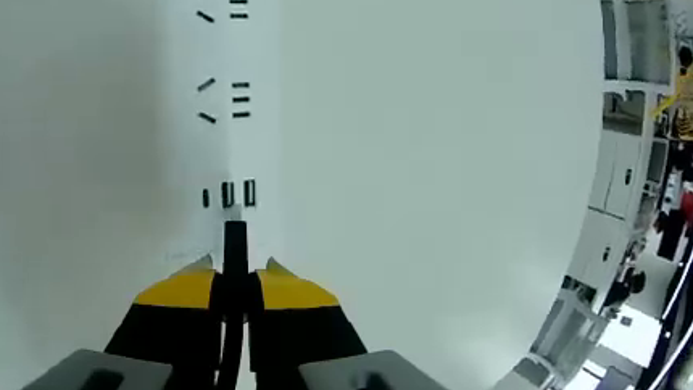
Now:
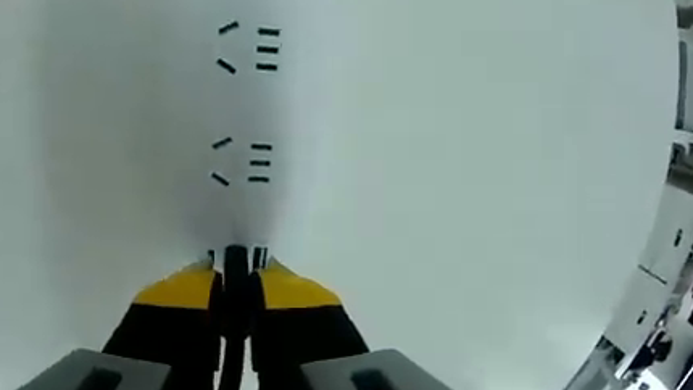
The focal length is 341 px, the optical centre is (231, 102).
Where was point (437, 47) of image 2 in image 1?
out of view
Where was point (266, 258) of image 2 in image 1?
[255, 194]
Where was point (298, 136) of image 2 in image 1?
[270, 75]
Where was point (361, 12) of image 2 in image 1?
out of view
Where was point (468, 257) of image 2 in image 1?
[429, 180]
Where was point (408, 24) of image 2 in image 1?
out of view
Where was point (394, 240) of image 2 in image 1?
[362, 166]
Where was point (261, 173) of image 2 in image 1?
[242, 111]
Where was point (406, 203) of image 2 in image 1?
[368, 131]
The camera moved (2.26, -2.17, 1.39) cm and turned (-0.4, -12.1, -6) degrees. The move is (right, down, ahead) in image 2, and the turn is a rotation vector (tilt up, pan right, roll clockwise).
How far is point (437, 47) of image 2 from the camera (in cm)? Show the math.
Same point in image 1: out of view, so can't triangulate
Estimated depth: about 12.1 cm
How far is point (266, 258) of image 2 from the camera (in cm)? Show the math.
Same point in image 1: (255, 194)
Lens distortion: too large to triangulate
Estimated depth: about 12.8 cm
